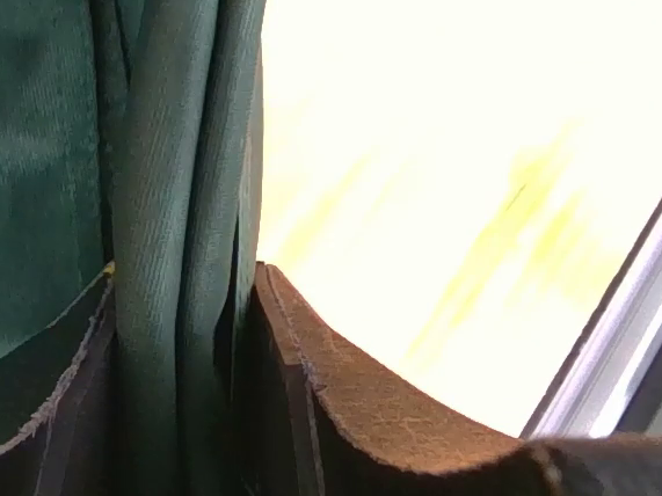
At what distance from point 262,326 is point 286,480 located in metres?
0.032

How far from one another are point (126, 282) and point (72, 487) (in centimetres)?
4.1

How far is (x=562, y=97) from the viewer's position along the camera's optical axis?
0.818ft

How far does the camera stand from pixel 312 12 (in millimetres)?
174

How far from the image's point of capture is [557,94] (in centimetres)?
24.7

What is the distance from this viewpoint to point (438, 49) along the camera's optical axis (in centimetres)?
20.6

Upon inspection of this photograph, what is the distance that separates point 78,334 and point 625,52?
22.9cm

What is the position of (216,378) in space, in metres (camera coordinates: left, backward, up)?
(0.018, -0.119, -0.020)

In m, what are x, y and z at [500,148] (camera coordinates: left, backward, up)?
(-0.049, -0.233, 0.030)

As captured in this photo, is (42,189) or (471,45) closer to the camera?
(42,189)

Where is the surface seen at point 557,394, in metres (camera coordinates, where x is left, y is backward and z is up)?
(-0.076, -0.284, -0.050)

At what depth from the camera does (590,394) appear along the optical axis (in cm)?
29.9

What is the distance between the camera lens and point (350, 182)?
193 mm

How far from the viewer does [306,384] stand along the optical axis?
9.1cm

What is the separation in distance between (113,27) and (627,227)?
0.709 feet

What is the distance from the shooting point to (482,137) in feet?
0.741

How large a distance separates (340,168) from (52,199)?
0.076m

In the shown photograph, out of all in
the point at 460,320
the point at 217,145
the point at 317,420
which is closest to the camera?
the point at 317,420

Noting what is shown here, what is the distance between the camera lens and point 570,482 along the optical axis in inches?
1.36

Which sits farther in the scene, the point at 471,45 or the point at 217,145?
the point at 471,45

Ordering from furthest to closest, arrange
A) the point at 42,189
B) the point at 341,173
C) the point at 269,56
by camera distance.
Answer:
the point at 341,173 > the point at 269,56 > the point at 42,189

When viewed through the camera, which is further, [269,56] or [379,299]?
[379,299]

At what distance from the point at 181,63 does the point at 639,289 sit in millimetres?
252
